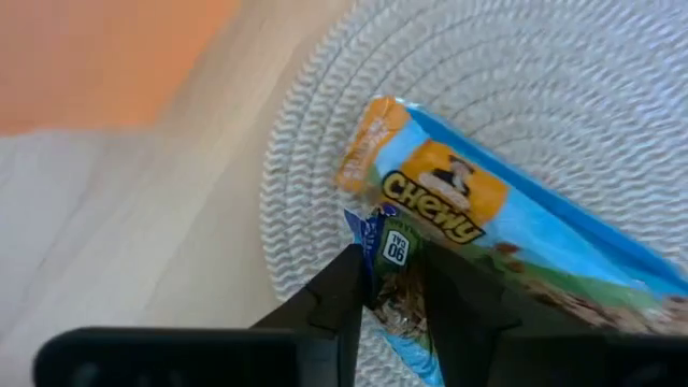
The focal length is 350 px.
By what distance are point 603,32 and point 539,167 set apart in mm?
57

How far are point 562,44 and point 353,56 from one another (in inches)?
3.20

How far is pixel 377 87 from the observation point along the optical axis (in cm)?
13.7

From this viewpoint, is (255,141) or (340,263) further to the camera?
(255,141)

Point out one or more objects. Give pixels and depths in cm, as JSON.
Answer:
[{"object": "round woven mat", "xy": [538, 87], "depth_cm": 13.5}, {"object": "blue-wrapped granola bar", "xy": [516, 225], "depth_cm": 10.5}]

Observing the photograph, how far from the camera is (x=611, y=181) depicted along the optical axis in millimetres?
134

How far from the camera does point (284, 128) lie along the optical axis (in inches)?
5.46

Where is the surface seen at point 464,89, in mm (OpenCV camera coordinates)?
(46, -42, 136)

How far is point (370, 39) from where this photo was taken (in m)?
0.14

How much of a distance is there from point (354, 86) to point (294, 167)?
40mm

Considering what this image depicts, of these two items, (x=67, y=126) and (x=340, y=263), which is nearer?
(x=340, y=263)

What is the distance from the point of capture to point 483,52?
0.14m

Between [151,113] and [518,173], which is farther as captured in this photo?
[151,113]

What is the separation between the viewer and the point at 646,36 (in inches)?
5.20

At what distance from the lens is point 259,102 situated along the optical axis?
0.467 ft

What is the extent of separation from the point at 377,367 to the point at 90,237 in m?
0.13

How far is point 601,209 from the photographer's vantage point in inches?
5.30

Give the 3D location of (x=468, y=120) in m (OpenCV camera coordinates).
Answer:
(0.047, -0.030, 0.136)
